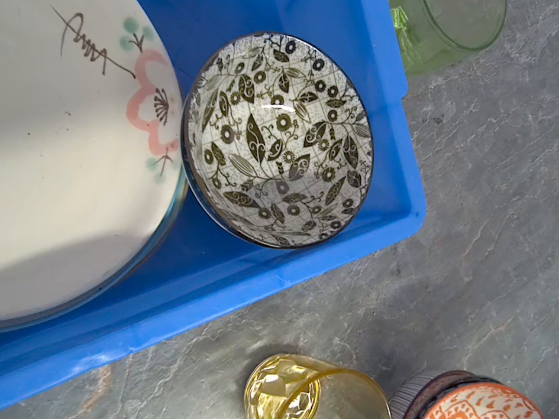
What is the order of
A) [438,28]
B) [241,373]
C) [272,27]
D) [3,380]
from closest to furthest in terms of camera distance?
[3,380] → [438,28] → [241,373] → [272,27]

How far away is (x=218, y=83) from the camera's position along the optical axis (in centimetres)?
24.7

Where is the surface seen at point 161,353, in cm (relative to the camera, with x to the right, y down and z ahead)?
(-8.2, 9.6, 28.1)

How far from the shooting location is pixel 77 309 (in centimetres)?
24.7

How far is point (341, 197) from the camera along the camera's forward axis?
10.46 inches

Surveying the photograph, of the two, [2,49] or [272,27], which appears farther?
[272,27]

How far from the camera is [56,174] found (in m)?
0.237

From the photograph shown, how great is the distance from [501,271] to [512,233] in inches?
1.64

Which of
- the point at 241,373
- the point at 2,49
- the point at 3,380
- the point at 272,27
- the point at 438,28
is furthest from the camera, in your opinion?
the point at 272,27

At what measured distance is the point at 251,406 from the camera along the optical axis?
0.851 ft

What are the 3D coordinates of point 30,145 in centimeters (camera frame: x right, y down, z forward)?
(-13.4, -3.1, 23.5)

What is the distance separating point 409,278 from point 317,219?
147 mm

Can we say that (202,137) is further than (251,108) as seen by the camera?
No

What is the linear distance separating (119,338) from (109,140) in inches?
4.57

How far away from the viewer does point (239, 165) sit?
0.277 metres

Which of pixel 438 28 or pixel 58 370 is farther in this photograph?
pixel 438 28

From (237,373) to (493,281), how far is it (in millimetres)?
279

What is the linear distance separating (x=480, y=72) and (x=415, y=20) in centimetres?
17.0

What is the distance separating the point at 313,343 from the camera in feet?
1.057

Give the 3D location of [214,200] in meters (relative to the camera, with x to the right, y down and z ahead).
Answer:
(-0.035, -0.004, 0.231)

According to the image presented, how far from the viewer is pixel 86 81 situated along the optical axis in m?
0.249

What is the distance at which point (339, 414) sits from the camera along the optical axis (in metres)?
0.285

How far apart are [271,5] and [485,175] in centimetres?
25.8
